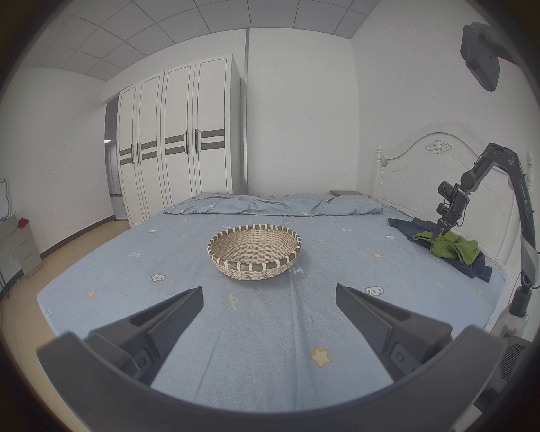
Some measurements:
Q: For this image, determine the depth of the surface at <189, 165>.
a) 4.36m
b) 1.32m
c) 2.40m
A: b
Q: For this image, determine the depth of the surface at <204, 139>.
a) 2.82m
b) 4.25m
c) 1.24m
d) 1.87m
A: c
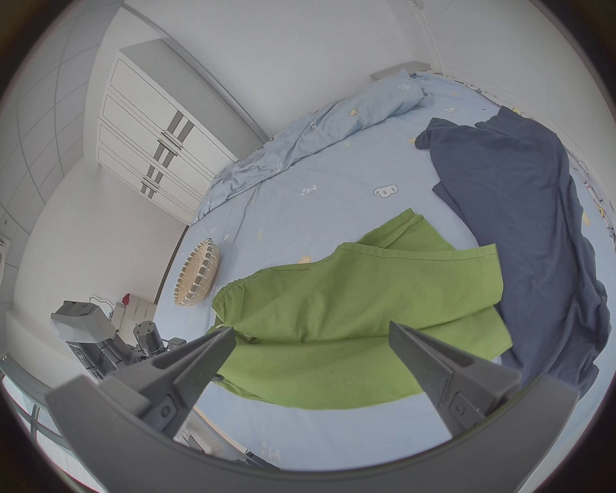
Q: For this image, determine the depth of the surface at <287, 349>.
a) 0.10m
b) 0.22m
c) 0.49m
A: b
Q: For this image, determine the depth of the surface at <312, 221>.
a) 0.41m
b) 0.20m
c) 0.28m
d) 0.14m
A: a
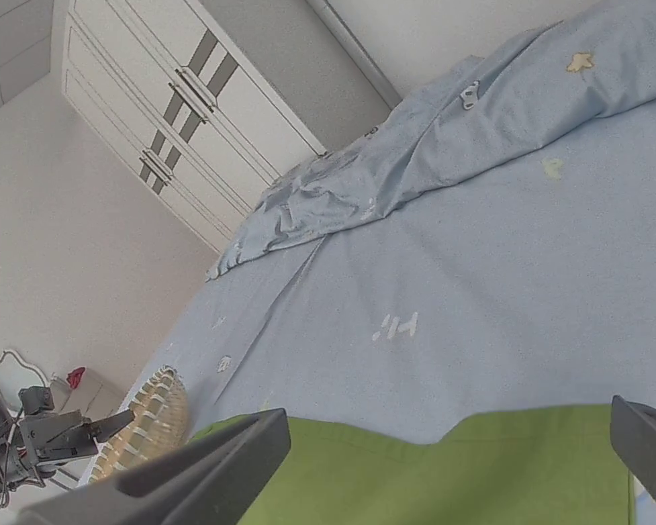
Q: For this image, determine the depth of the surface at <208, 463>.
a) 0.02m
b) 0.07m
c) 0.03m
A: b
Q: For this image, determine the depth of the surface at <654, 219>.
a) 0.04m
b) 0.33m
c) 0.08m
d) 0.17m
A: d
